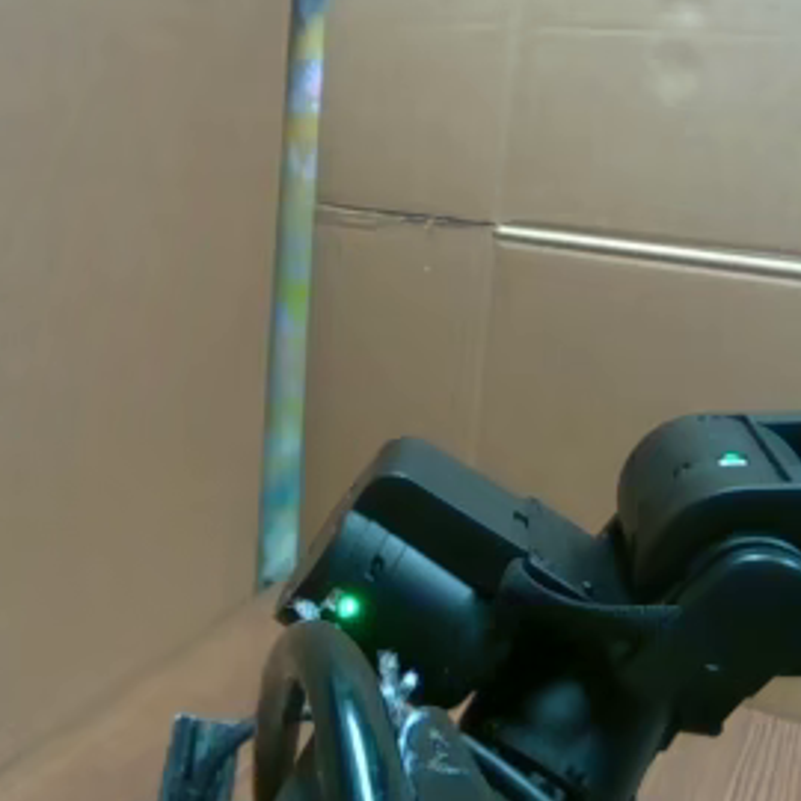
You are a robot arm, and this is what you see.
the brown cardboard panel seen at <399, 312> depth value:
104 cm
